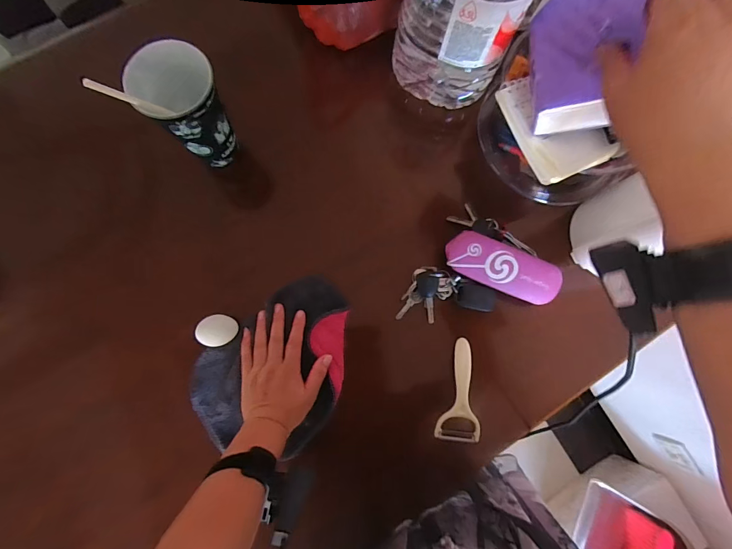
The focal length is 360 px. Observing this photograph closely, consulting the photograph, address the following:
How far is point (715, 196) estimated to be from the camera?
0.738ft

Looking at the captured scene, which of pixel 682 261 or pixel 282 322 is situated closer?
pixel 682 261

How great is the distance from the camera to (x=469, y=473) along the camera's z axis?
52.0 centimetres

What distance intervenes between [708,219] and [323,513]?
1.671 ft

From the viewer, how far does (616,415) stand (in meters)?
1.059

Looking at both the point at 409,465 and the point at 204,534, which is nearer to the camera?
the point at 204,534

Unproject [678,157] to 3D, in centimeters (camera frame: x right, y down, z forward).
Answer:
(20.5, -7.6, 23.4)

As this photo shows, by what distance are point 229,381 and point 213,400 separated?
1.21 inches

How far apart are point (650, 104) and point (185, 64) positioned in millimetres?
462

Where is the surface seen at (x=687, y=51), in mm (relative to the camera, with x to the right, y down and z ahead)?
(198, -137, 220)

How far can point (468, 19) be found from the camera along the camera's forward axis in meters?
0.408

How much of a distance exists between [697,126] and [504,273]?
0.906 feet

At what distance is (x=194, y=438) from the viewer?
19.58 inches

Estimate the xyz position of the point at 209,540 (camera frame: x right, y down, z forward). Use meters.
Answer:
(-0.125, 0.212, 0.285)

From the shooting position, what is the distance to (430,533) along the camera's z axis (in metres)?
0.382

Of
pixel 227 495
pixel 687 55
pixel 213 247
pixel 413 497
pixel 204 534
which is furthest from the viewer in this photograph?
pixel 213 247

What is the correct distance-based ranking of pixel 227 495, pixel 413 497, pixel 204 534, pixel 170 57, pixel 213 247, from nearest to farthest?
1. pixel 204 534
2. pixel 227 495
3. pixel 170 57
4. pixel 413 497
5. pixel 213 247

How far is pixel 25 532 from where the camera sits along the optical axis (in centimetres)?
45.2

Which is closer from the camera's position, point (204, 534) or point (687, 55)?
point (687, 55)

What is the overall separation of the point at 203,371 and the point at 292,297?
154 mm

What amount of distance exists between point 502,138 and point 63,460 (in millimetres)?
773

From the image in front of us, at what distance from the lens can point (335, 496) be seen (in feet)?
1.612

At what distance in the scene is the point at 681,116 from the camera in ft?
0.753
